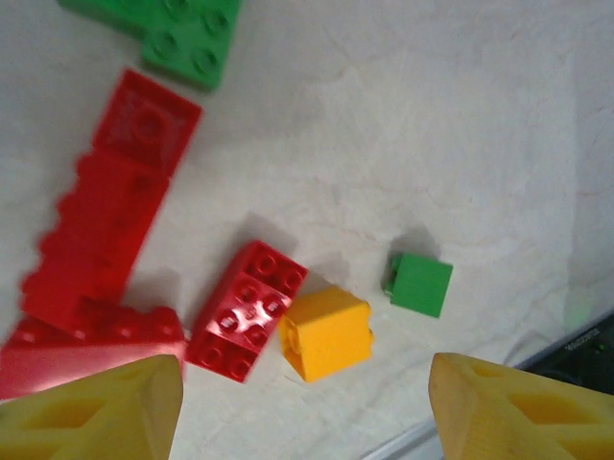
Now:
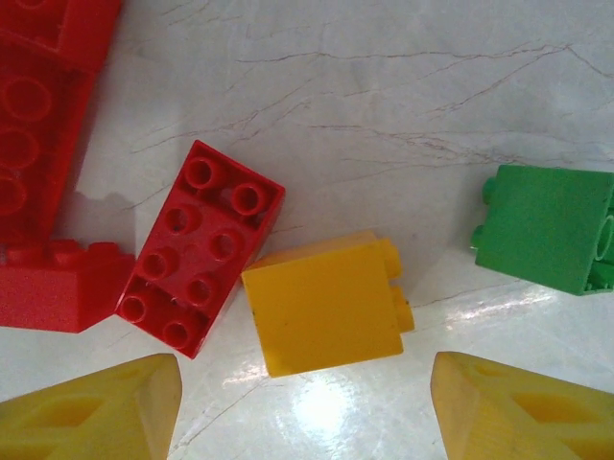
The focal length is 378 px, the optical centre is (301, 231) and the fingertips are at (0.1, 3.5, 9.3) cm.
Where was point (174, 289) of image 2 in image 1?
[239, 340]
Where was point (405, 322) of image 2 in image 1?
[372, 340]
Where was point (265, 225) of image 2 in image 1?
[296, 293]
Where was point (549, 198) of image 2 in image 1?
[426, 273]
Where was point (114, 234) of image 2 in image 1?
[163, 298]
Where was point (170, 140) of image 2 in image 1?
[212, 228]
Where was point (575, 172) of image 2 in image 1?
[437, 262]
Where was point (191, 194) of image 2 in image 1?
[254, 276]
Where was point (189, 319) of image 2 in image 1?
[248, 358]
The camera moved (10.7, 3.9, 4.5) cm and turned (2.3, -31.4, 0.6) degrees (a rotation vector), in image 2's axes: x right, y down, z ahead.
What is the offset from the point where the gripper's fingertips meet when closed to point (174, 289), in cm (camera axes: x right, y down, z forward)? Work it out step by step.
In image 1: (239, 340)
Lens distortion: small
With the camera's turn undone = (239, 340) rotated by (-2.3, 31.4, -0.6) degrees = (456, 364)
Disparity in x = 456 - 174 = 282 px
Pixels from centre = 456 - 301 = 155 px
Depth = (focal length * move right - pixels from centre * move ahead) / disparity = (378 * 10.7 - 155 * 4.5) / 282 = (4044.6 - 697.5) / 282 = 3347.1 / 282 = 11.9 cm
Right of the camera = (x - centre x) * depth / focal length = (174 - 301) * 11.9 / 378 = -4.0 cm
Down from the camera = (y - centre y) * depth / focal length = (289 - 231) * 11.9 / 378 = 1.8 cm
Offset = (right, down, depth) - fingertips = (-4.0, 1.8, 11.9) - (0.1, 3.5, 9.3) = (-4.1, -1.7, 2.6) cm
Between the fingers? no
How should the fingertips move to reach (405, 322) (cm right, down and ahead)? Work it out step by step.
In image 1: (372, 340)
Lens distortion: small
With the camera's turn undone = (372, 340) rotated by (-2.3, 31.4, -0.6) degrees = (647, 394)
Disparity in x = 647 - 405 = 242 px
Pixels from centre = 647 - 301 = 346 px
Depth = (focal length * move right - pixels from centre * move ahead) / disparity = (378 * 10.7 - 346 * 4.5) / 242 = (4044.6 - 1557) / 242 = 2487.6 / 242 = 10.3 cm
Right of the camera = (x - centre x) * depth / focal length = (405 - 301) * 10.3 / 378 = 2.8 cm
Down from the camera = (y - centre y) * depth / focal length = (322 - 231) * 10.3 / 378 = 2.5 cm
Offset = (right, down, depth) - fingertips = (2.8, 2.5, 10.3) - (0.1, 3.5, 9.3) = (2.7, -1.0, 1.0) cm
Between the fingers? maybe
